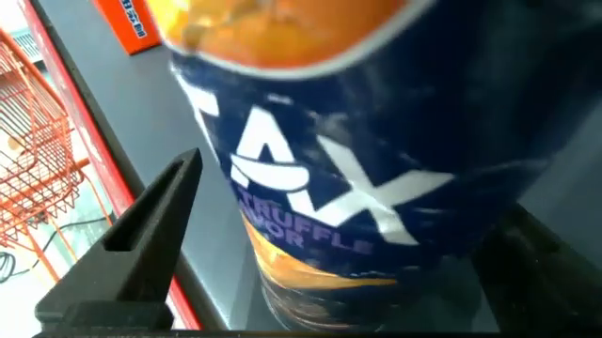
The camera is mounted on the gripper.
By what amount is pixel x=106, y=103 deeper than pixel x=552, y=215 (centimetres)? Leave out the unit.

9.2

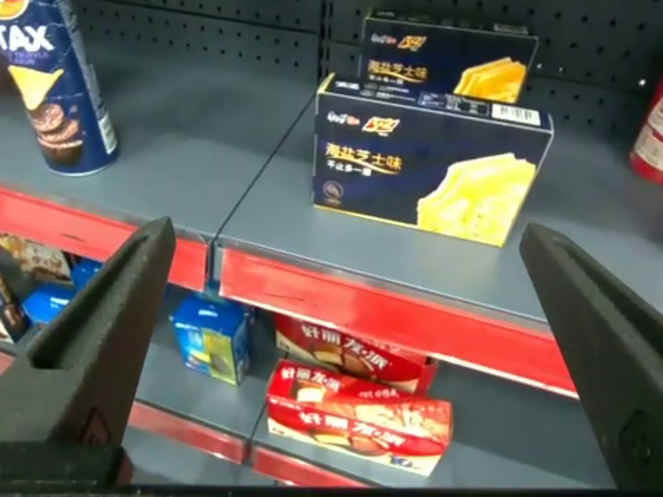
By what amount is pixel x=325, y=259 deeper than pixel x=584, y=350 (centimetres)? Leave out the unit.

26.1

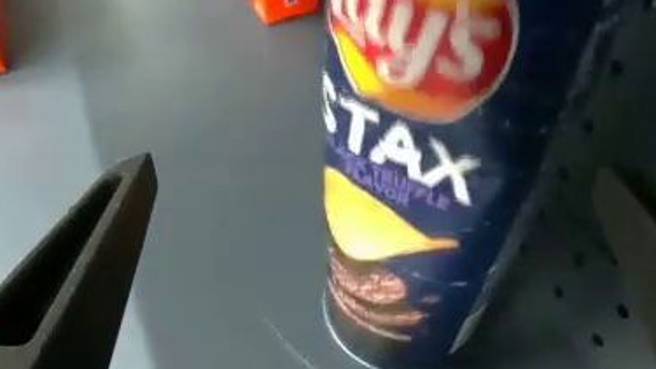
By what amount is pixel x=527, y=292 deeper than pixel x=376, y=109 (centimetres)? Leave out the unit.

13.0

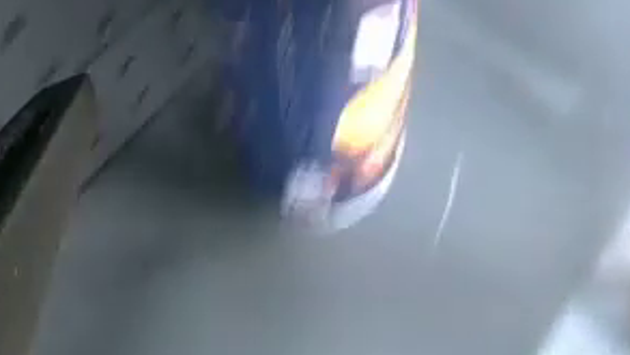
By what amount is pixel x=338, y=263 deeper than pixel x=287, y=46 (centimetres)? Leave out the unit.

9.4

